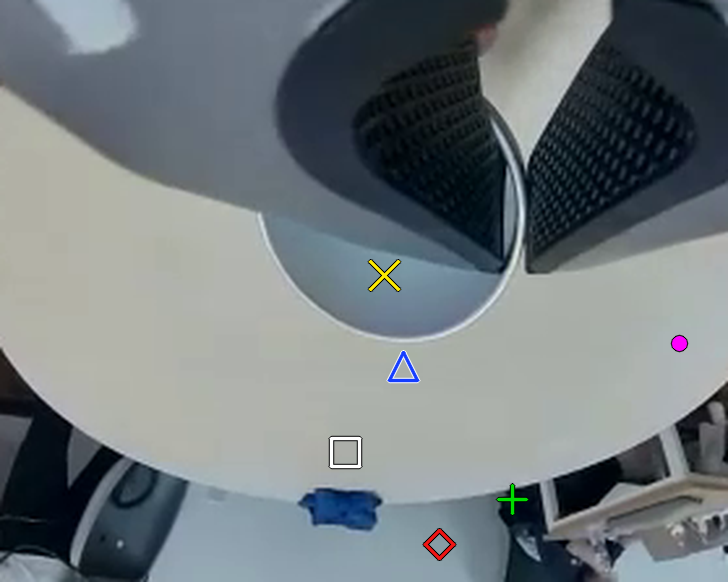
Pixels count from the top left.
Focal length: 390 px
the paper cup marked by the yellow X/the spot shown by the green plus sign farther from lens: spot shown by the green plus sign
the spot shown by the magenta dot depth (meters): 0.352
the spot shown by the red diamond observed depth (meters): 1.697
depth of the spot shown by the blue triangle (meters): 0.422
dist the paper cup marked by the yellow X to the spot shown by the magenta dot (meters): 0.393
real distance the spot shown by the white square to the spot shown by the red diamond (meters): 1.546
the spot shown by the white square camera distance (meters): 0.587
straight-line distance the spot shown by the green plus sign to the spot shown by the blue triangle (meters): 1.728
